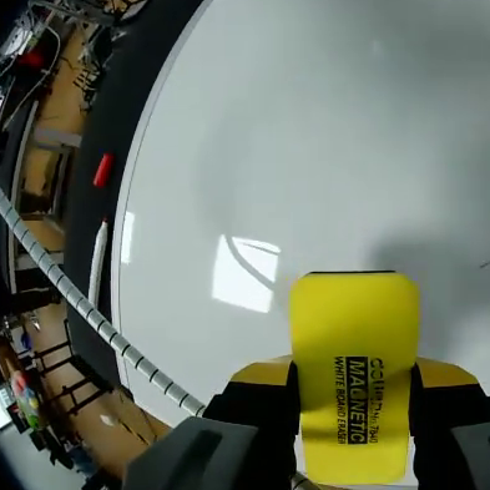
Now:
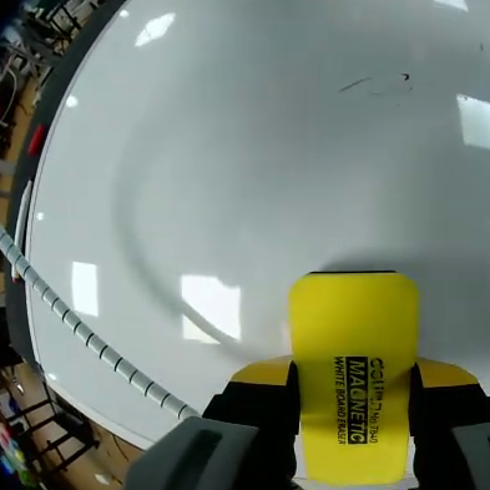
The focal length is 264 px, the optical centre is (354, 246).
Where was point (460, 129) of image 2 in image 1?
out of view
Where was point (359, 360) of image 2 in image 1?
moved
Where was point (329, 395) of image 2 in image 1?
moved
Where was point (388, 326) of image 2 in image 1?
moved
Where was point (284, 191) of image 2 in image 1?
[425, 347]
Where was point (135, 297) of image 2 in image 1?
hidden
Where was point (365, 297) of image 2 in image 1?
moved
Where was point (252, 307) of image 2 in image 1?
hidden
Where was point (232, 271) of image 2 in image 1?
hidden
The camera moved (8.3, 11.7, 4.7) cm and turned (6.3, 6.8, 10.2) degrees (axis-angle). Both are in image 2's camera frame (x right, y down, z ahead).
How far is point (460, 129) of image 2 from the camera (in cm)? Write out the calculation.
Same point in image 1: out of view, so can't triangulate
Estimated depth ≈ 14.6 cm
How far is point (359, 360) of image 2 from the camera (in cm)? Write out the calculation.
Same point in image 1: it moved, so can't triangulate
Estimated depth ≈ 9.2 cm
